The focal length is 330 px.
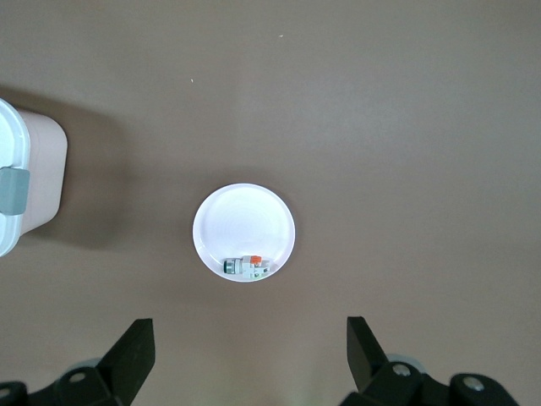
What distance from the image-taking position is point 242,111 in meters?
0.57

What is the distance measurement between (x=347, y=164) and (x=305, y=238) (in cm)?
15.5

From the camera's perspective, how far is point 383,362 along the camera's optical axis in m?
0.11

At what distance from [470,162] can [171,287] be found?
597 mm

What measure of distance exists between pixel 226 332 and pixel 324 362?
0.20m

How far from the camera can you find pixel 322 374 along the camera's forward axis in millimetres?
661

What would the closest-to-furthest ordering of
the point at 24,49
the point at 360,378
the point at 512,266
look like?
the point at 360,378, the point at 24,49, the point at 512,266

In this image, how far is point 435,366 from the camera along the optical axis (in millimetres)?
656

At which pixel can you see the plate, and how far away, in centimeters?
(245, 224), 59.9 centimeters

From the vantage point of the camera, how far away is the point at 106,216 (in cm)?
60.4

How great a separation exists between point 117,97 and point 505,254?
0.76m

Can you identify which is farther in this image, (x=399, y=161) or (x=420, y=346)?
(x=420, y=346)

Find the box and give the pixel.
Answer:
(26, 178)

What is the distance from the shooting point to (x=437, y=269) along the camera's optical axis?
61.6 centimetres

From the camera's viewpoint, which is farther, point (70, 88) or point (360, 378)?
point (70, 88)

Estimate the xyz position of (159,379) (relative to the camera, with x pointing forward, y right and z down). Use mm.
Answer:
(666, -232, 359)

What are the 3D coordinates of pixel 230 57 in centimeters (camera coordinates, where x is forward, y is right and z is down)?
(54.9, -7.1, -24.8)

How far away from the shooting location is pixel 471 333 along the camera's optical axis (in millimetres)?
641

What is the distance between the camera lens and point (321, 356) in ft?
2.14
